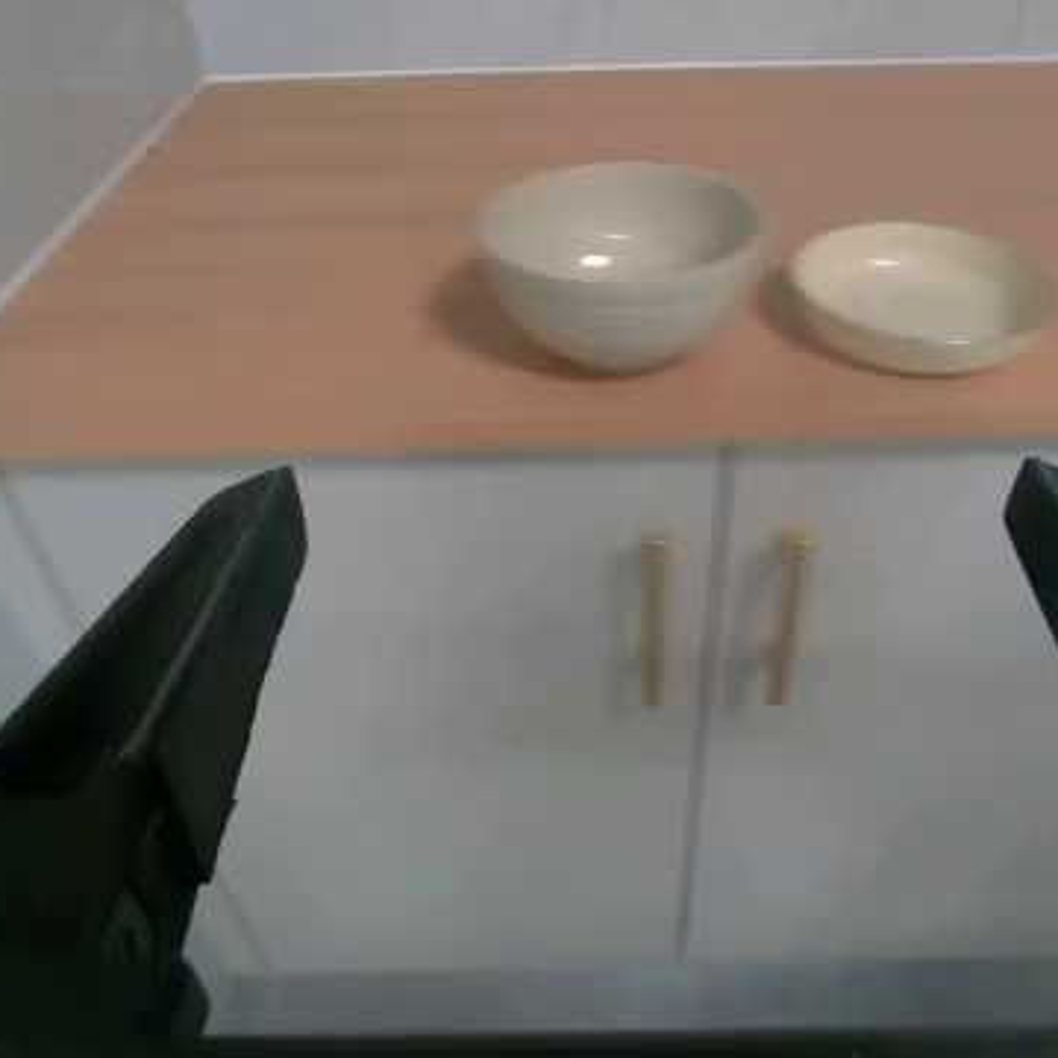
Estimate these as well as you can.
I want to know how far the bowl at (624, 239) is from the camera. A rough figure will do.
53 centimeters
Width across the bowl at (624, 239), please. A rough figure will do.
12 centimeters
